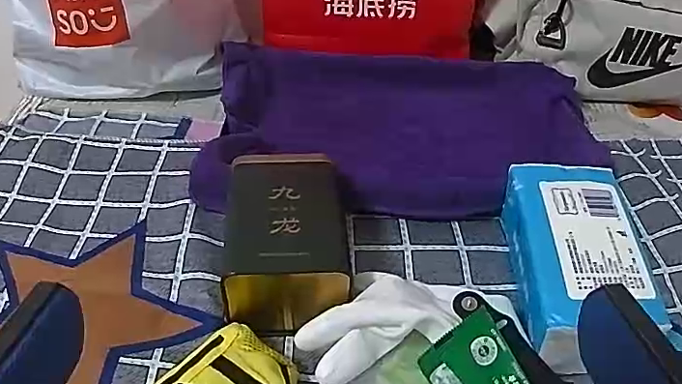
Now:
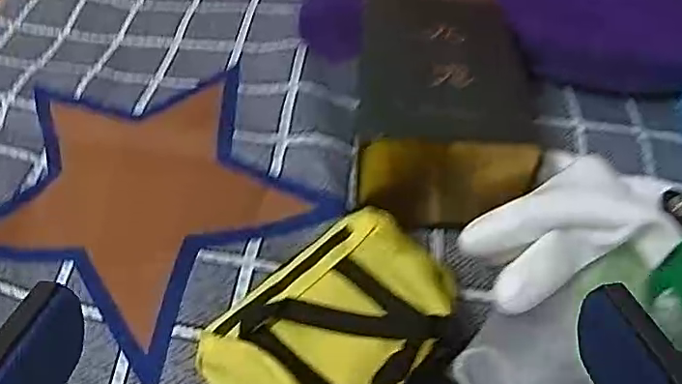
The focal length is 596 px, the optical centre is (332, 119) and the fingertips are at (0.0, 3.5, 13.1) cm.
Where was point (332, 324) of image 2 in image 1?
out of view
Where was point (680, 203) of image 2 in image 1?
[470, 300]
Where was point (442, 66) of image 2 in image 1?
[279, 219]
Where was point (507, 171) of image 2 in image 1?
[333, 291]
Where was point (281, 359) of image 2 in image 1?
out of view
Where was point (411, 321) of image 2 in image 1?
out of view
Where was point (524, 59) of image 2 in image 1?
[352, 205]
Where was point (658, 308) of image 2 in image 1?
[434, 377]
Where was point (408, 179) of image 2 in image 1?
[263, 301]
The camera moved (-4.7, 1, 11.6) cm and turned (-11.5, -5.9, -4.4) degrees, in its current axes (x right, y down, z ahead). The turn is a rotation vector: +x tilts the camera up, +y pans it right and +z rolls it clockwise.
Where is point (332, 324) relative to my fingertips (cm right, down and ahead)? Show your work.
Match in image 1: out of view, so can't triangulate
Depth by eye ≈ 22.7 cm
Right of the camera ≈ 0.0 cm
Down from the camera ≈ 8.1 cm
Offset = (right, down, depth) − fingertips = (0.0, 8.1, 22.7) − (0.0, 3.5, 13.1) = (0.0, 4.6, 9.6) cm
Would closing now pinch that exact spot? no
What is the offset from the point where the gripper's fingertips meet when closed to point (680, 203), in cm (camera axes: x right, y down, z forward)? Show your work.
Match in image 1: (470, 300)
Lens distortion: too large to triangulate
Depth by eye ≈ 24.3 cm
Right of the camera ≈ 16.3 cm
Down from the camera ≈ 3.9 cm
Offset = (right, down, depth) − fingertips = (16.3, 3.9, 24.3) − (0.0, 3.5, 13.1) = (16.3, 0.4, 11.2) cm
Would closing now pinch that exact spot? no
